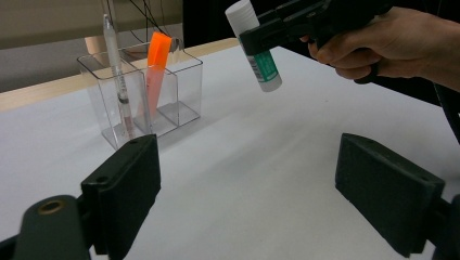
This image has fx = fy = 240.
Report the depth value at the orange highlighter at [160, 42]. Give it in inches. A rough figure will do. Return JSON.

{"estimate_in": 11}

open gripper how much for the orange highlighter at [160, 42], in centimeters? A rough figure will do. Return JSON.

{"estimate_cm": 2}

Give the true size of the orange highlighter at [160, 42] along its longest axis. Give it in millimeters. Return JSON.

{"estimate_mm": 80}

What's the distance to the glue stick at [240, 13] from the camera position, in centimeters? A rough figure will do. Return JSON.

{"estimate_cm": 21}

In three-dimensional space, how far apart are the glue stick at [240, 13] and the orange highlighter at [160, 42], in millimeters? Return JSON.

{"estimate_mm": 107}

